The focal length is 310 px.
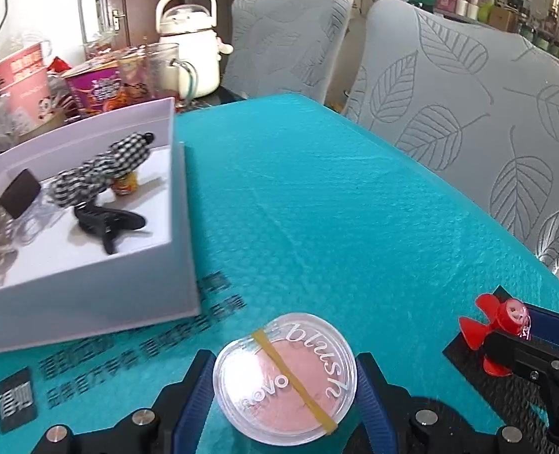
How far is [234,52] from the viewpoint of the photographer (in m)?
0.802

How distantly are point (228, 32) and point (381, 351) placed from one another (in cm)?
102.2

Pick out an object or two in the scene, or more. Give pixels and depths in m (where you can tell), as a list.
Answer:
- checkered scrunchie (98, 172): 0.208 m
- open white box (93, 289): 0.131 m
- white kettle (188, 39): 0.392 m
- round clear blush compact (286, 379)

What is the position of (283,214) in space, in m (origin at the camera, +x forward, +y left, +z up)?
(0.234, -0.003, 0.010)

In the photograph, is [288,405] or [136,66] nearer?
[288,405]

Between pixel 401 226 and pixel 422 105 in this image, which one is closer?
pixel 401 226

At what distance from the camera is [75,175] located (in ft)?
0.663

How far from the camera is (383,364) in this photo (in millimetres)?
146

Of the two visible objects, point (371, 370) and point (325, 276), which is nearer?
point (371, 370)

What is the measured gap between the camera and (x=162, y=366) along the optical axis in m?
0.142

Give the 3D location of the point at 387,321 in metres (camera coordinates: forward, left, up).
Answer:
(0.166, -0.064, -0.054)

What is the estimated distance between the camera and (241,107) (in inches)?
14.91

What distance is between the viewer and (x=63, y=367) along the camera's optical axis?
135 millimetres

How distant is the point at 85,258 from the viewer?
0.195 m

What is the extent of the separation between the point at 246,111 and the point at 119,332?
11.95 inches

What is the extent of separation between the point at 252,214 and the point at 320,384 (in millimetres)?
152

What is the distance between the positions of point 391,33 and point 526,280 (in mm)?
398

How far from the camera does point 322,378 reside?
10.3 centimetres
